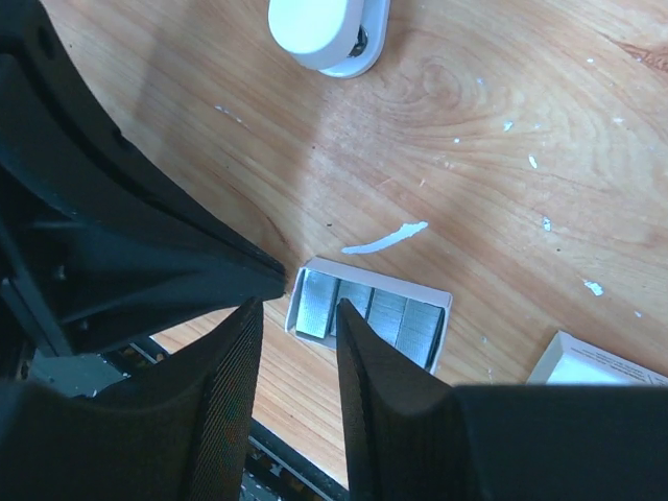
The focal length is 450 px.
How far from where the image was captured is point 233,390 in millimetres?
96

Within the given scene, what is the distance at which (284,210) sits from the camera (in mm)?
178

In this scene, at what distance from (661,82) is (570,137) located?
26mm

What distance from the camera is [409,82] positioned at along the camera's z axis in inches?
5.94

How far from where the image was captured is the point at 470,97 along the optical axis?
14.7 centimetres

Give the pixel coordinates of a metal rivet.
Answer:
(359, 43)

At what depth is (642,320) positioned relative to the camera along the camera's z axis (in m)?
0.15

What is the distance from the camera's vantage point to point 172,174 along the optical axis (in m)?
0.19

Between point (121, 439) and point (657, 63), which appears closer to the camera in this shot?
point (121, 439)

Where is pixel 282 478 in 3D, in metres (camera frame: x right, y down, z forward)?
(-0.026, 0.114, 0.223)

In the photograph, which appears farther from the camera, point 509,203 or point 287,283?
point 287,283

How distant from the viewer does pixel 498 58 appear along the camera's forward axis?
0.463 ft

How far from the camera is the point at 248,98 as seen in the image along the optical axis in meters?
0.17

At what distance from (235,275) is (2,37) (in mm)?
93

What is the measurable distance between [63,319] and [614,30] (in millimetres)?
184

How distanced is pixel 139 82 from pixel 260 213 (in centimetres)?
7.5

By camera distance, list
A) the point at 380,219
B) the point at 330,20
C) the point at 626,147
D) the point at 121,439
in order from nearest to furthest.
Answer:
the point at 121,439, the point at 330,20, the point at 626,147, the point at 380,219

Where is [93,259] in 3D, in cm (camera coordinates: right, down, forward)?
(-7.5, 0.3, 13.5)
